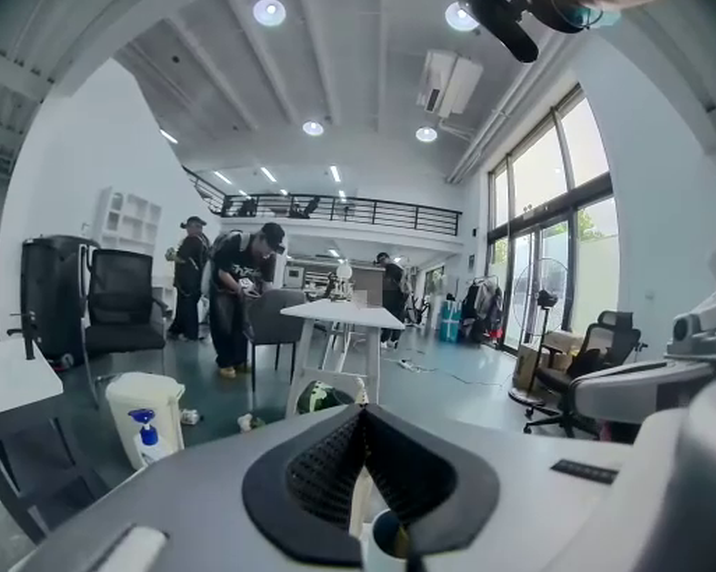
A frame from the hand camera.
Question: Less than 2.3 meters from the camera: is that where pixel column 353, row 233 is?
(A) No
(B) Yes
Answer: A

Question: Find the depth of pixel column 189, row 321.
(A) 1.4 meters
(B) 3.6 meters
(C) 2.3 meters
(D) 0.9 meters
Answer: C

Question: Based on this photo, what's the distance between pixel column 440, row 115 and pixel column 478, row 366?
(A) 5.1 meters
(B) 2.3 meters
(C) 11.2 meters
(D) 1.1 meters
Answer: A

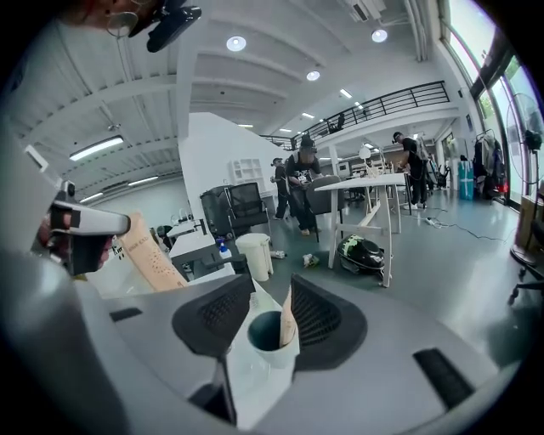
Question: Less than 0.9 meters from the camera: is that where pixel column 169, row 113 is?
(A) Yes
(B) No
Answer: B

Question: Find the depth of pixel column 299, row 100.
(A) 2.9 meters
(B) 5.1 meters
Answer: B

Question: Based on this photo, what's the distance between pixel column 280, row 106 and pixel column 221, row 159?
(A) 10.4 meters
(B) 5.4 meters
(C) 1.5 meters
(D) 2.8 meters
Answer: B

